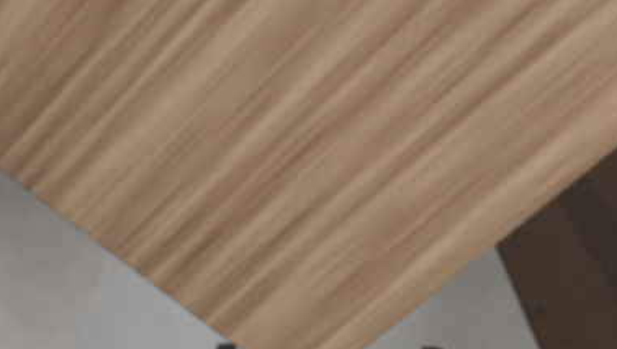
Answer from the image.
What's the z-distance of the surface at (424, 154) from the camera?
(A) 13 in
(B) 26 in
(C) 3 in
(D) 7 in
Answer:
A
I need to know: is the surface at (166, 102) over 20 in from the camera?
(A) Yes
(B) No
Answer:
B
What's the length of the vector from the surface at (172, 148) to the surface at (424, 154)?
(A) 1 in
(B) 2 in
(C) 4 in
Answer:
C
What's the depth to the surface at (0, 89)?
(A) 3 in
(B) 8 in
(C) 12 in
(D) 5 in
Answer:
C
